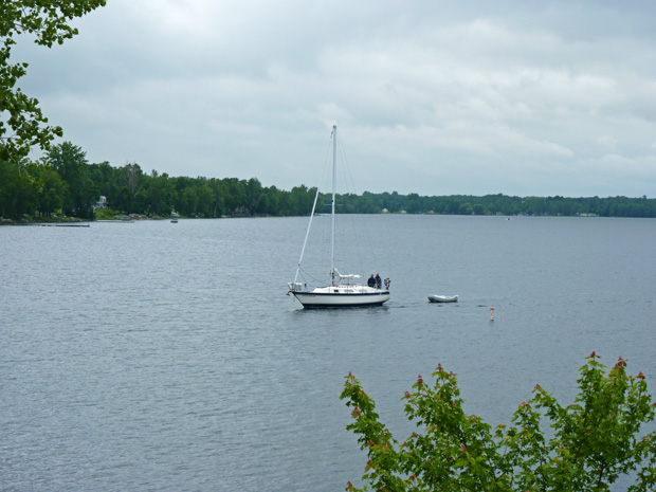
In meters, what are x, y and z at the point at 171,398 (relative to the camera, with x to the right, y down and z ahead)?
(-8.73, 8.52, 40.44)

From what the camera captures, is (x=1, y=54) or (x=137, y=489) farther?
(x=137, y=489)

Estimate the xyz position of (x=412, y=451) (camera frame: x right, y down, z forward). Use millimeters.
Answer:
(1826, 4456, 15695)

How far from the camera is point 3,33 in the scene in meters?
14.9

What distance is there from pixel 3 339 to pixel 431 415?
49.3 metres

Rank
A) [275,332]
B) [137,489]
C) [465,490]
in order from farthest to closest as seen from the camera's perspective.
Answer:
[275,332], [137,489], [465,490]

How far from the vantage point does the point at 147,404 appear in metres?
39.2

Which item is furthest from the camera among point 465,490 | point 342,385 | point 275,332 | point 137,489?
point 275,332

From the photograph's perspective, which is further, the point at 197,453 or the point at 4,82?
the point at 197,453

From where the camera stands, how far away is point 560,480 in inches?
582

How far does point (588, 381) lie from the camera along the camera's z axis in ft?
51.9

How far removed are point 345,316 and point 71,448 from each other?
39.9 m

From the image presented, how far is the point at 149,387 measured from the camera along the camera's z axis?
1682 inches

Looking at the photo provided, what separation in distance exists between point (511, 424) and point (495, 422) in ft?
2.51

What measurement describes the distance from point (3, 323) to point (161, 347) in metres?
18.3

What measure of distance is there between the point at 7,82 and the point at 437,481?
12117 millimetres

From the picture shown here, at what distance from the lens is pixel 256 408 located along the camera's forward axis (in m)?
38.7

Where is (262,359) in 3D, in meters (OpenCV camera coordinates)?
(-4.58, 7.96, 50.84)

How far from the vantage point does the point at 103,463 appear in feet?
101

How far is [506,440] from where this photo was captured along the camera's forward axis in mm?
16312

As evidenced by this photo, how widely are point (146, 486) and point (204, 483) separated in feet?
7.45

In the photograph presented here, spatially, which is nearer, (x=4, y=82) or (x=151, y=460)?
(x=4, y=82)

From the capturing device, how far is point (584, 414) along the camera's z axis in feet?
51.9
